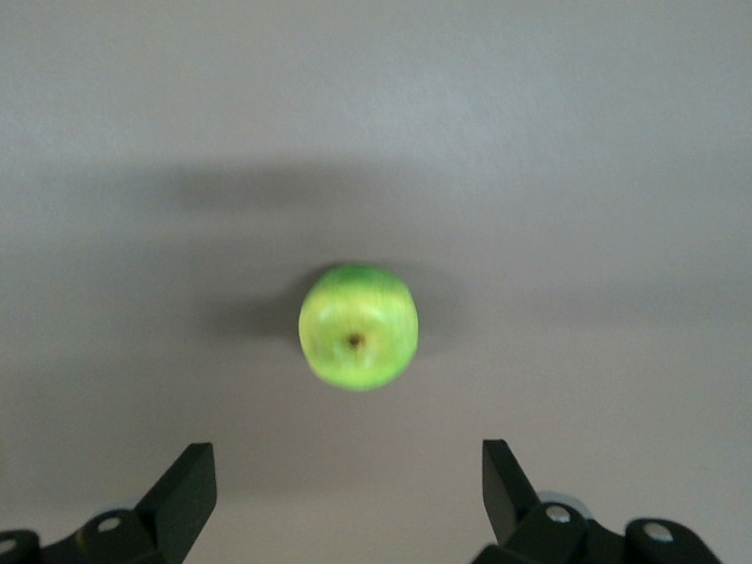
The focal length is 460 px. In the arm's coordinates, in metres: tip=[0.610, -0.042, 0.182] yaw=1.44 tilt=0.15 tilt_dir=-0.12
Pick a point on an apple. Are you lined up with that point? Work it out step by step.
Apple: pixel (358, 314)
Where the gripper would land: (358, 329)
Gap right in the picture ≈ 0.001 m
Gap up in the picture ≈ 0.009 m
Picture right, in the arm's axes = (cos(yaw), sin(yaw)) = (cos(1.44), sin(1.44)) = (0.130, 0.991)
Picture up, in the arm's axes = (-sin(yaw), cos(yaw)) = (-0.991, 0.130)
Move = gap right * picture right + gap up * picture up = 0.001 * (0.130, 0.991) + 0.009 * (-0.991, 0.130) = (-0.009, 0.002) m
Goal = tip + move = (0.610, -0.042) + (-0.009, 0.002) = (0.601, -0.040) m
Distance to move = sqrt((-0.009)^2 + 0.002^2) = 0.009 m
Lined up (within 0.02 m)? 0.009 < 0.02, so yes
